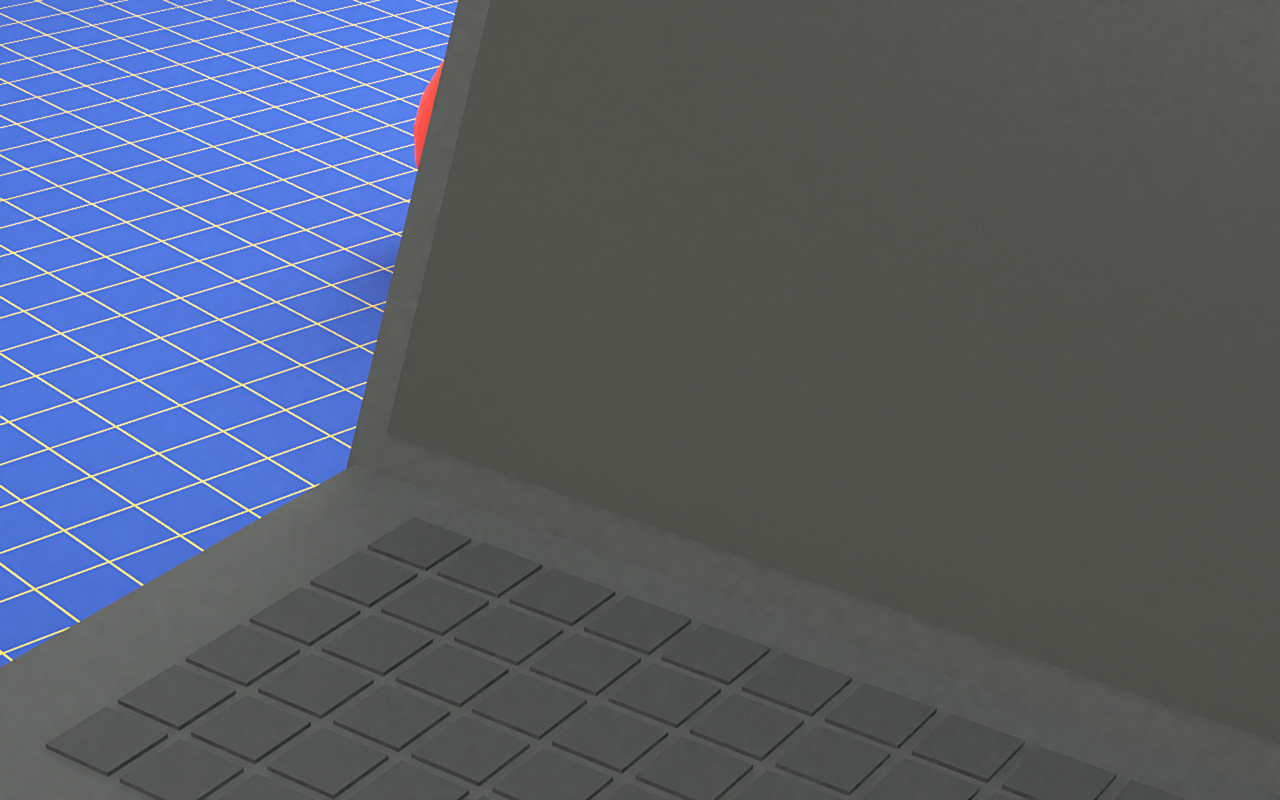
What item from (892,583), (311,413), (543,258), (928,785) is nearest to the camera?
(928,785)

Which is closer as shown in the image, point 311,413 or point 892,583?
point 892,583

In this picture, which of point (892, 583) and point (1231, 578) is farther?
point (892, 583)

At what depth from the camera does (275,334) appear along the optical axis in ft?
2.19

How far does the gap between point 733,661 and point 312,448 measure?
0.495 feet

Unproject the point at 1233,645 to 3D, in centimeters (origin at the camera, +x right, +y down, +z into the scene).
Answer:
(11.2, 4.6, 47.3)

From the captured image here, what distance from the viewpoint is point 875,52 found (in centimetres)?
51.3

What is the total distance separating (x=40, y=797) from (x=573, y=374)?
0.503 feet

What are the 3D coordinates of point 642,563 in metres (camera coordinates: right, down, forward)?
(0.001, 0.035, 0.538)

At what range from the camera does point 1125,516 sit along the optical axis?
0.48 meters

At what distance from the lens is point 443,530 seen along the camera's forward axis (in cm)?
54.8

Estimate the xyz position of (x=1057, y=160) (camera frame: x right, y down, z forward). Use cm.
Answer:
(8.2, -4.7, 49.3)

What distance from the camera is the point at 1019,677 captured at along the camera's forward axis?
0.49m

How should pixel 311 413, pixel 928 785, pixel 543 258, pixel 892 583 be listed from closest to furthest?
pixel 928 785, pixel 892 583, pixel 543 258, pixel 311 413

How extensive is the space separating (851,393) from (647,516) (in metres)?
0.06

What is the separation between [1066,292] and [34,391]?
0.908ft

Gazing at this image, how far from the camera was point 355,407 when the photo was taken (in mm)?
631

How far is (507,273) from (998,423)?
12.1 cm

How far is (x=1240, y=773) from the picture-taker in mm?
472

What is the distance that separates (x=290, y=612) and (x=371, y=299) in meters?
0.19

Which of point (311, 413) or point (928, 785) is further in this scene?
point (311, 413)

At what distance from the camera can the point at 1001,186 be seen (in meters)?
0.50

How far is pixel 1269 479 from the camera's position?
47.0 cm
